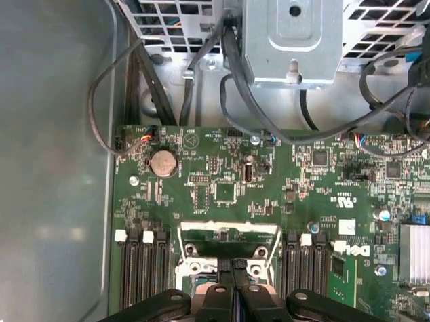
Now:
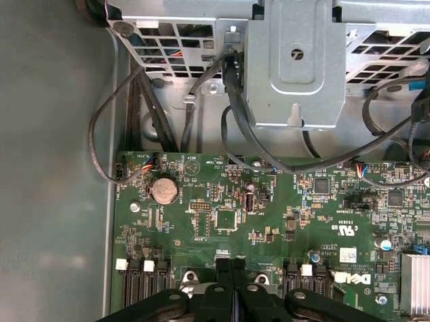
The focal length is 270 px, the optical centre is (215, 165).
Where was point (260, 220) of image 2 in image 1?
[259, 193]
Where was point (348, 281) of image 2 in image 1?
[348, 253]
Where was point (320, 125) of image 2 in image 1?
[318, 79]
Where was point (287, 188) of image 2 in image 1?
[286, 160]
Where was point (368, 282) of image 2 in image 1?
[367, 254]
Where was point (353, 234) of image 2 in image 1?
[351, 206]
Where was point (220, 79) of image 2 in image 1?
[219, 54]
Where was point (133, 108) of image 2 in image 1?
[133, 84]
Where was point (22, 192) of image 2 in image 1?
[22, 143]
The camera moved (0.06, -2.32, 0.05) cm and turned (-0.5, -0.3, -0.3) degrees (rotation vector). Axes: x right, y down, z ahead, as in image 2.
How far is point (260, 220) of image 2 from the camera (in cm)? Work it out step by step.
Match in image 1: (259, 193)
Lens distortion: small
Without the rotation = (259, 193) rotated by (0.5, 0.3, 0.3) degrees = (260, 191)
Disparity in y = 191 - 220 = -29 px
Pixels from centre = 191 - 165 = 26 px
Depth = (focal length · move down - pixels from centre · move ahead) / disparity = (270 · (-2.32) - 26 · 0.05) / (-29) = (-626.4 - 1.3) / (-29) = -627.7 / (-29) = 21.6 cm
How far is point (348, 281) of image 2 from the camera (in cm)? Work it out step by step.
Match in image 1: (348, 253)
Lens distortion: small
Without the rotation = (348, 253) rotated by (0.5, 0.3, 0.3) degrees = (349, 251)
Disparity in y = 251 - 281 = -30 px
Pixels from centre = 251 - 165 = 86 px
Depth = (focal length · move down - pixels from centre · move ahead) / disparity = (270 · (-2.32) - 86 · 0.05) / (-30) = (-626.4 - 4.3) / (-30) = -630.7 / (-30) = 21.0 cm
